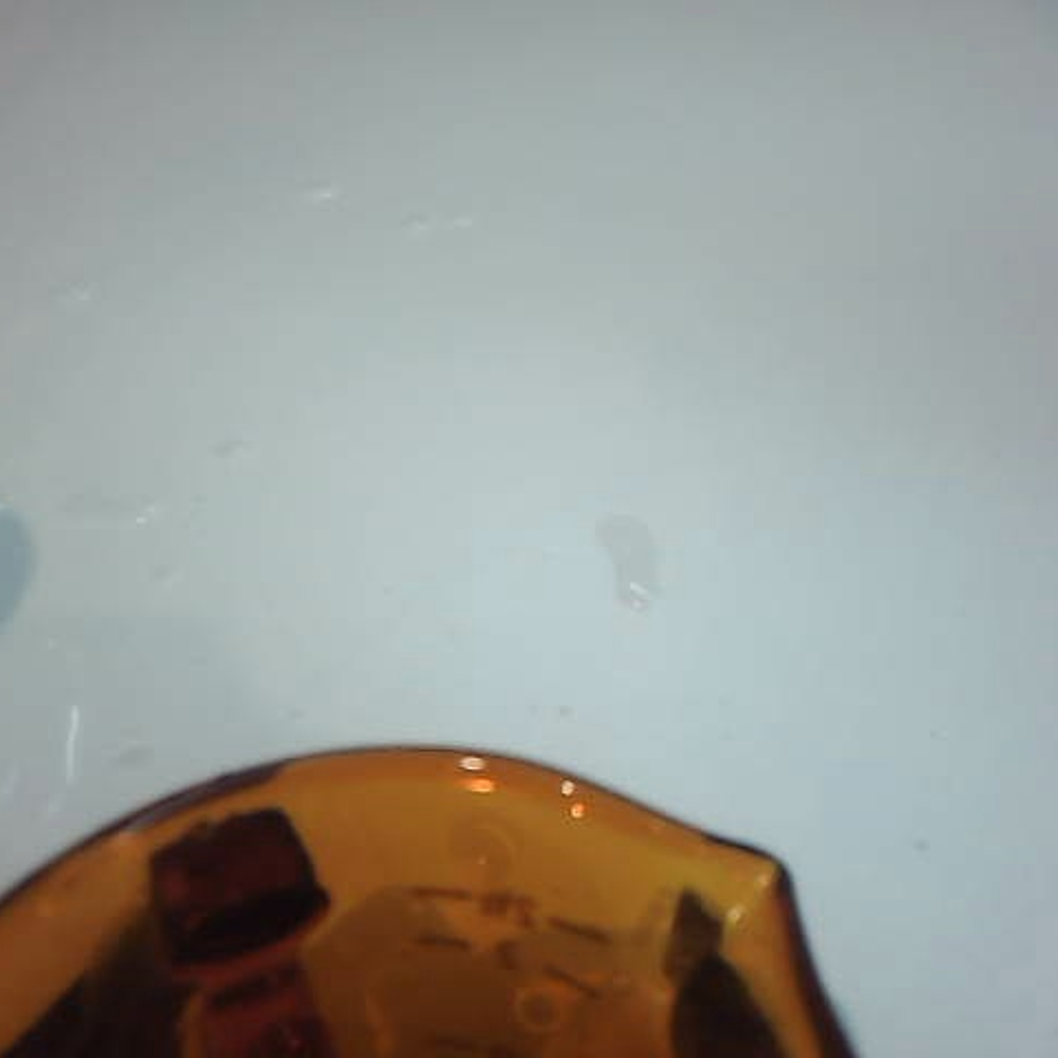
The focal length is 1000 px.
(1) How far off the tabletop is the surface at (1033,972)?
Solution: 0 millimetres.
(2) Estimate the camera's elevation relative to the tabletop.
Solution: 129 millimetres.
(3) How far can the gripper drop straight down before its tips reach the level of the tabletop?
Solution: 34 millimetres.
